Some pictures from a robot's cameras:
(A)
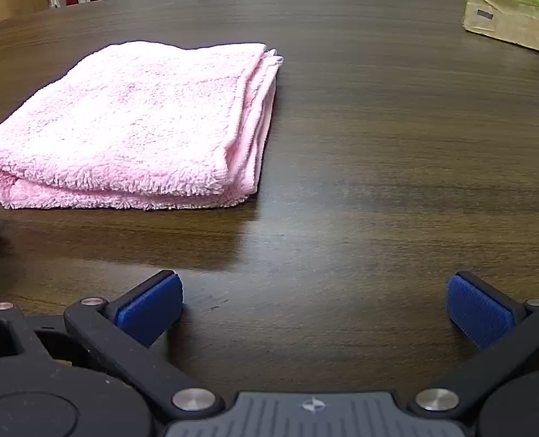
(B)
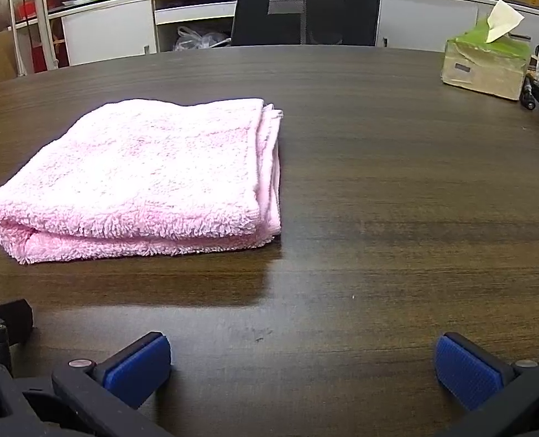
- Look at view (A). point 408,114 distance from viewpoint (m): 0.244
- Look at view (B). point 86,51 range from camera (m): 1.468
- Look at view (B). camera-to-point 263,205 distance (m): 0.199
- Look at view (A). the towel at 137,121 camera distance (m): 0.207
